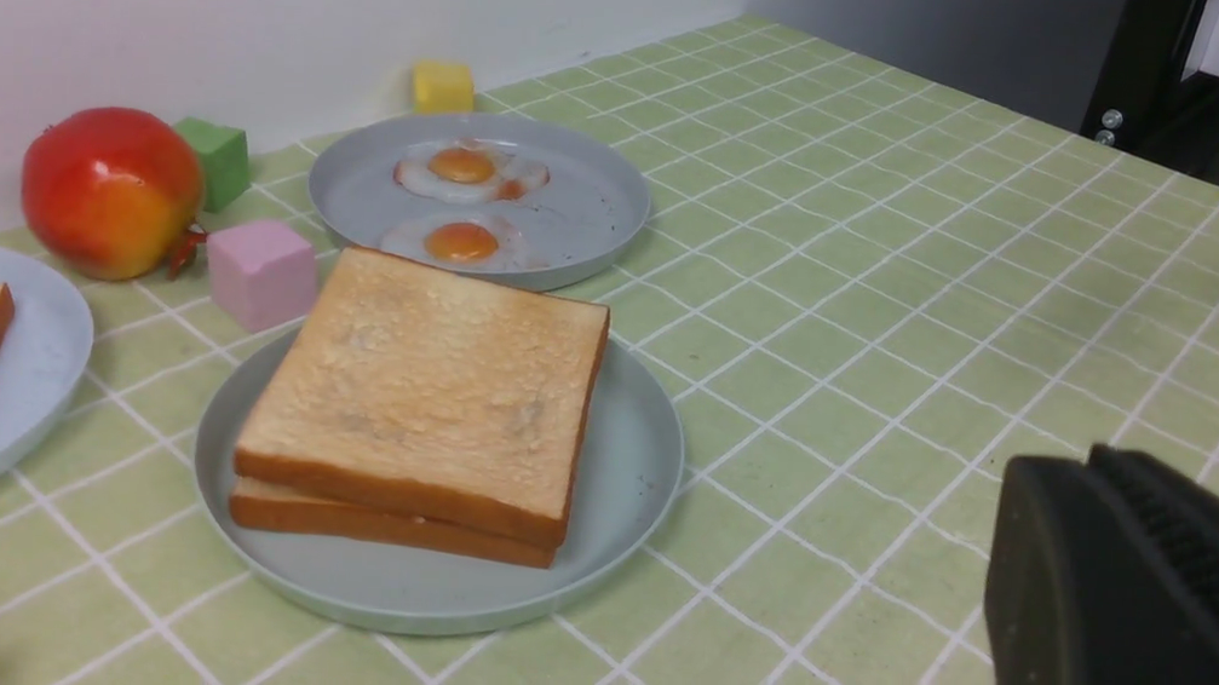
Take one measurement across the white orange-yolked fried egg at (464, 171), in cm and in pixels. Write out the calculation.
Actual size ~ 9.8 cm
Edge pixels: (394, 171), (548, 171)
Size in the image = 548 - 394 = 154 px
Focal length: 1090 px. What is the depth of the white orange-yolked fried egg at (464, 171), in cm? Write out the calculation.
Distance = focal length * actual size / size in the image = 1090 * 9.8 / 154 = 69.4 cm
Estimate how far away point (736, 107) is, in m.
0.90
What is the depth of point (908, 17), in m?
1.29
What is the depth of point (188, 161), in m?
0.53
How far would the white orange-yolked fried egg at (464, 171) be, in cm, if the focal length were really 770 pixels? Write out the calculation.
Distance = focal length * actual size / size in the image = 770 * 9.8 / 154 = 49.0 cm
